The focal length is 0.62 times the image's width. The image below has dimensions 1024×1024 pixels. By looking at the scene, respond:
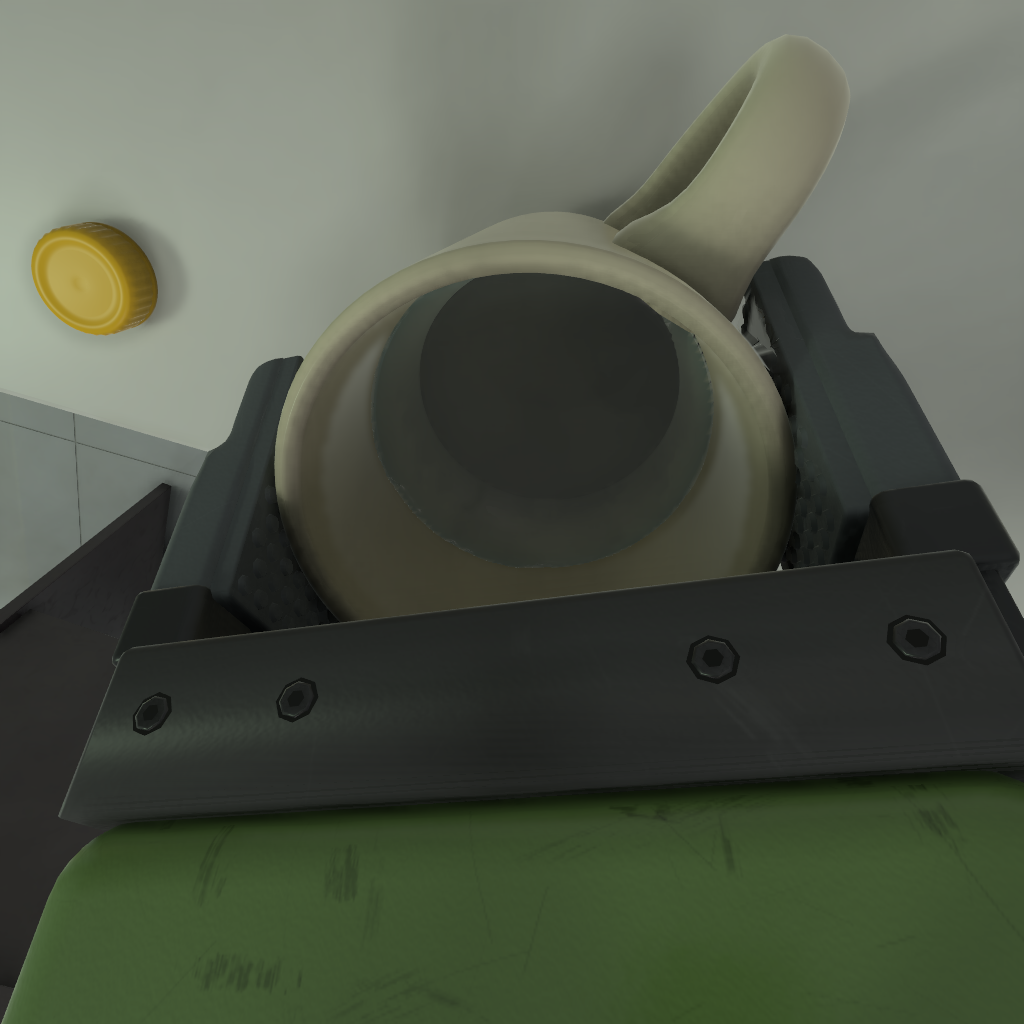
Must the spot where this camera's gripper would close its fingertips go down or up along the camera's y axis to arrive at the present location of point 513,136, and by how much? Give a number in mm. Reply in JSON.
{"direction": "up", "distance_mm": 76}

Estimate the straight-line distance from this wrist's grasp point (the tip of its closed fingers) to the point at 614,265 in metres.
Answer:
0.049

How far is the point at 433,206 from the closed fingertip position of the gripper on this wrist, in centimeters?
8.7

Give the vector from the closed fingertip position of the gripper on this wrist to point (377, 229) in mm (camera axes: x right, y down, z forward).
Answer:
(-43, -57, 59)

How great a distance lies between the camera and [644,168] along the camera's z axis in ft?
0.574

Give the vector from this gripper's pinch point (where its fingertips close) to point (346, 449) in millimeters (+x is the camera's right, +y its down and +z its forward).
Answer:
(-35, 13, -7)

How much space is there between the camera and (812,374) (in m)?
0.089

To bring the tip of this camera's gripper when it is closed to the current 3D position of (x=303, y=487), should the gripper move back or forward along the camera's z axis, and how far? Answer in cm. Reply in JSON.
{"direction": "back", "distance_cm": 2.5}

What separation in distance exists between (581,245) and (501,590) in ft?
0.263

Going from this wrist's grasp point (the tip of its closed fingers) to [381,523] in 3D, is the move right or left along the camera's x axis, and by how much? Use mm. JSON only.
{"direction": "left", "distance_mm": 31}

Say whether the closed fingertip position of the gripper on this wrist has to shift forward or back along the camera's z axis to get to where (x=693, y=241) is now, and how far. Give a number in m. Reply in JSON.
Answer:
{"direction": "back", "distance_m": 0.040}

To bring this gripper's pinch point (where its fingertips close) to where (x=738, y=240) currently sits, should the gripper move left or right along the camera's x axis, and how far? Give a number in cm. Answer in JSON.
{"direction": "right", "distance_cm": 2.7}

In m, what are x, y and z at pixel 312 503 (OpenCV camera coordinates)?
(-0.033, -0.001, 0.108)

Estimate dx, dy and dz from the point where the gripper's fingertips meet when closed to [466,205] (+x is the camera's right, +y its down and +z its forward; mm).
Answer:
(-17, -62, 54)

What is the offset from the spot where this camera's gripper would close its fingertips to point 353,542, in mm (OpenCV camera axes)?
(-33, 30, -8)

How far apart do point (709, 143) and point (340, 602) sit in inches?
4.31

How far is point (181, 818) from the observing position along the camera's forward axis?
68mm

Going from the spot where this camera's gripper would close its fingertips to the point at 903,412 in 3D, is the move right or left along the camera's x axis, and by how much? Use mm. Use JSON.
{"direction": "right", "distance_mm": 45}

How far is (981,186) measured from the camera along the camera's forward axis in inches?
6.70

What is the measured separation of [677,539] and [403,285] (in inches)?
3.04
